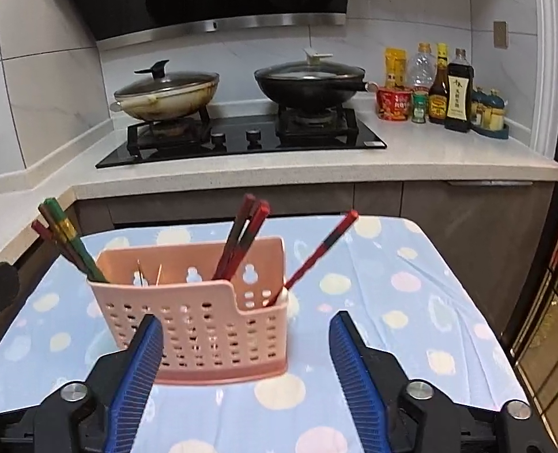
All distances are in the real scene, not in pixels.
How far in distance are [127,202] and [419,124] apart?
93.0 cm

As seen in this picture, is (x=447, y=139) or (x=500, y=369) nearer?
(x=500, y=369)

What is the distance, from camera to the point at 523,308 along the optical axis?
1023mm

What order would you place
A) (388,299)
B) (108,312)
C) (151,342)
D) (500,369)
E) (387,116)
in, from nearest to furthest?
(151,342), (108,312), (500,369), (388,299), (387,116)

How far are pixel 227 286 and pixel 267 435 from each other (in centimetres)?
15.6

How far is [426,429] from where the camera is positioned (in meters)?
0.067

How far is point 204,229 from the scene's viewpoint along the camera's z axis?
0.616 metres

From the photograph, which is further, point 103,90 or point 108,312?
point 103,90

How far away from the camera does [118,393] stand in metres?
0.076

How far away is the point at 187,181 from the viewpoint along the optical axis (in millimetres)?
771

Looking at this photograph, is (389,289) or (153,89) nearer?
(389,289)

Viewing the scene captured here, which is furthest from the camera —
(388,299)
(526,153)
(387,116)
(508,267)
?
(387,116)

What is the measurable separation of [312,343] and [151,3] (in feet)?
3.684

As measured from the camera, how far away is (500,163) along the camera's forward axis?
771 mm

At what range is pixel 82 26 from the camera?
0.971 meters

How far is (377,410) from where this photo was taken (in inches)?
3.02

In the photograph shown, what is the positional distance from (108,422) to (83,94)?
1.256 metres

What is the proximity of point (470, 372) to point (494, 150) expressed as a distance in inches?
29.16

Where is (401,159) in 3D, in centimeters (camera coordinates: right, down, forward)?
(28.3, -15.2, 78.0)

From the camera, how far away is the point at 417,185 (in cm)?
79.9

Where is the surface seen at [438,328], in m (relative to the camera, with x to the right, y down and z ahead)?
(0.209, 0.130, 0.417)

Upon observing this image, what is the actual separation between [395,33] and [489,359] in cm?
117.7

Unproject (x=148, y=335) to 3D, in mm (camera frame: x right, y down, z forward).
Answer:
(-41, 35, 104)
